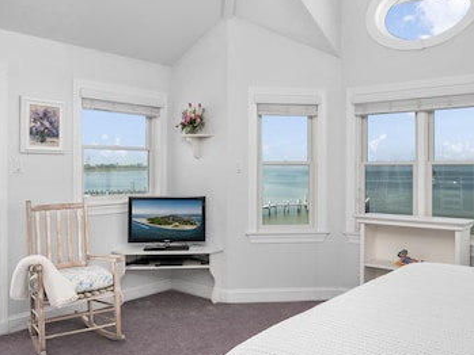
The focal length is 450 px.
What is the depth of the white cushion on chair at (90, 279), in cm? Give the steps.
Endpoints: (67, 279), (112, 274)
Real size ≈ 33.3 cm
Size in pixels = √((112 − 67)² + (279 − 274)²) = 45 px
Depth = focal length × real size / size in pixels = 450 × 33.3 / 45 = 333.0 cm
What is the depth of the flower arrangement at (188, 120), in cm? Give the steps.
Endpoints: (190, 102), (190, 134)
Real size ≈ 31.5 cm
Size in pixels = 134 − 102 = 32 px
Depth = focal length × real size / size in pixels = 450 × 31.5 / 32 = 443.0 cm
